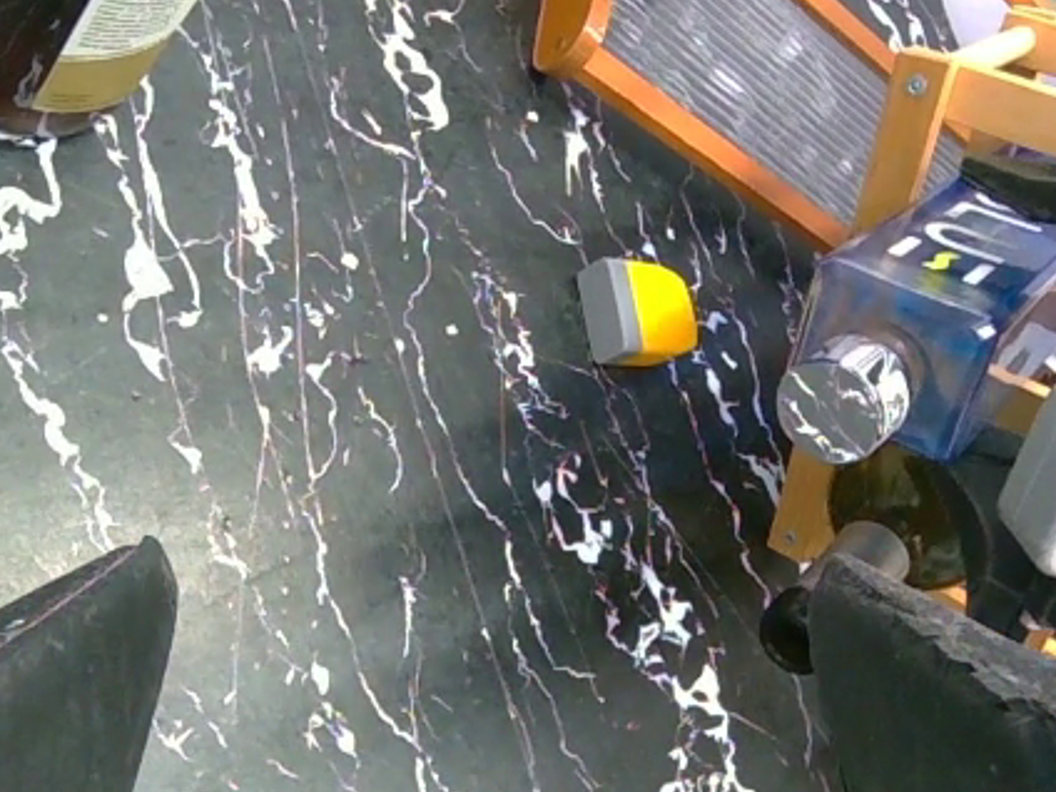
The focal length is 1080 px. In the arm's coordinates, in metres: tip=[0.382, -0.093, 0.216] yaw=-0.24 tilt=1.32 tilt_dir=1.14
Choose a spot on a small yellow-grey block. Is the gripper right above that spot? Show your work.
Small yellow-grey block: pixel (633, 310)
Going straight down, the gripper lands at: (47, 714)
Error right in the image ≈ 0.206 m
Error up in the image ≈ 0.182 m
Image right, in the arm's axes = (cos(yaw), sin(yaw)) = (cos(-0.24), sin(-0.24)) = (0.971, -0.238)
Image up, in the arm's axes = (-sin(yaw), cos(yaw)) = (0.238, 0.971)
Move = error right × image right + error up × image up = 0.206 × (0.971, -0.238) + 0.182 × (0.238, 0.971) = (0.243, 0.128) m
Target = tip + move = (0.382, -0.093) + (0.243, 0.128) = (0.625, 0.035) m
Length of the move = √(0.243² + 0.128²) = 0.275 m
Lined up (within 0.02 m)? 0.275 ≥ 0.02, so no
